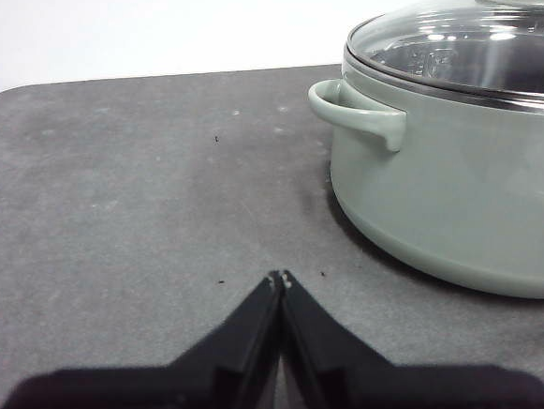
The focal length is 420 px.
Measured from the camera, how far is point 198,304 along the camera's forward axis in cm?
29.1

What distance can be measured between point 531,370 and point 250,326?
0.22 metres

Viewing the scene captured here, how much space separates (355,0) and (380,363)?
0.76 meters

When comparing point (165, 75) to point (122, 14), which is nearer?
point (122, 14)

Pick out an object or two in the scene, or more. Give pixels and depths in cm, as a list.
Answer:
- steamer [461,189]: 23.5 cm

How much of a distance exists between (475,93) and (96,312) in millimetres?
265

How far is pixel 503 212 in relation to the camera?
22.9 centimetres

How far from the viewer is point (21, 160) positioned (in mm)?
483

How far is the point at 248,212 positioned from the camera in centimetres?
38.1

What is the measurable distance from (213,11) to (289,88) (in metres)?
0.20

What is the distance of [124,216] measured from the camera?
1.255 feet

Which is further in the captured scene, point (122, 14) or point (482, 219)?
point (122, 14)

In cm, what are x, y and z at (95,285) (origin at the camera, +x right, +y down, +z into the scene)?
(-12.7, 5.8, 31.0)

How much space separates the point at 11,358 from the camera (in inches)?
10.26

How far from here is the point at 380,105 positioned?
0.25m

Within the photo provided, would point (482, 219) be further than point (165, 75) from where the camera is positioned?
No

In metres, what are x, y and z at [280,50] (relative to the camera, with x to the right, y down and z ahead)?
(0.015, -0.276, 0.758)

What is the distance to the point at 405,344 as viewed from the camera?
0.26 m
